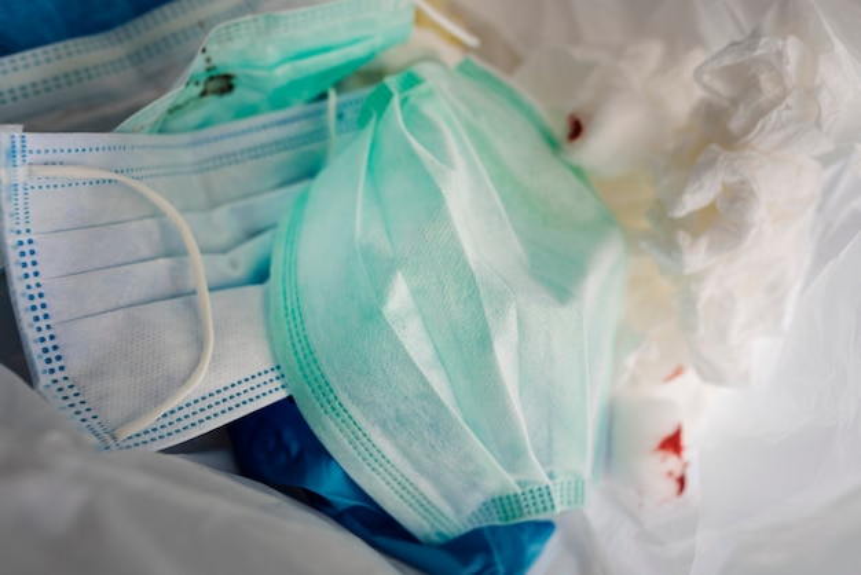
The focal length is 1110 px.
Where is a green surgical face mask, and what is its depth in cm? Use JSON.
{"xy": [450, 308], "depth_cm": 34.3}
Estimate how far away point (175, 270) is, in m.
0.355
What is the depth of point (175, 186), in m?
0.375
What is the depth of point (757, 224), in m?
0.351
